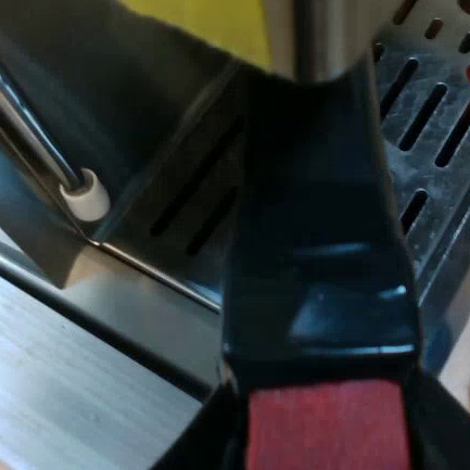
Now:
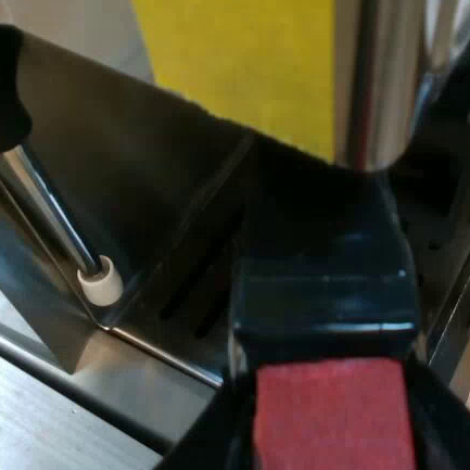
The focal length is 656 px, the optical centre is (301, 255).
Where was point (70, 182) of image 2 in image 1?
[45, 89]
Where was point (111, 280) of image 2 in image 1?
[95, 195]
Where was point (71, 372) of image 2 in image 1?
[61, 287]
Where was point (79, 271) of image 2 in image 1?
[61, 186]
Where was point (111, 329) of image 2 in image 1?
[101, 244]
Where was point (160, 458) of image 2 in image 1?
on the gripper
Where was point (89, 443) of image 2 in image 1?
[81, 358]
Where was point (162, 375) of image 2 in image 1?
[154, 292]
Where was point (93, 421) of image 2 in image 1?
[85, 337]
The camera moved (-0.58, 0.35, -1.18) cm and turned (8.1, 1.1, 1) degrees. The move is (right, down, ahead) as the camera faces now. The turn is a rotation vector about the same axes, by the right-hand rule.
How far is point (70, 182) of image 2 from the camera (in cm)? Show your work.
Same point in image 1: (45, 89)
Lens distortion: small
With the camera's turn undone = (45, 89) rotated by (-8.1, -1.1, -1) degrees = (35, 188)
Shift in x = 35 − 70 = -35 px
Pixels from centre = 35 − 301 = -266 px
Depth = (focal length × move right − pixels from centre × move ahead) ÷ shift = (656 × (-0.58) − (-266) × (-1.18)) ÷ (-35) = (-380.48 − 313.88) ÷ (-35) = -694.36 ÷ (-35) = 19.8 cm
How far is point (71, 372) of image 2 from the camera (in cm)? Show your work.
Same point in image 1: (61, 287)
Lens distortion: small
With the camera's turn undone = (61, 287) rotated by (-8.1, -1.1, -1) degrees = (44, 386)
Shift in x = 44 − 71 = -27 px
Pixels from centre = 44 − 301 = -257 px
Depth = (focal length × move right − pixels from centre × move ahead) ÷ shift = (656 × (-0.58) − (-257) × (-1.18)) ÷ (-27) = (-380.48 − 303.26) ÷ (-27) = -683.74 ÷ (-27) = 25.3 cm
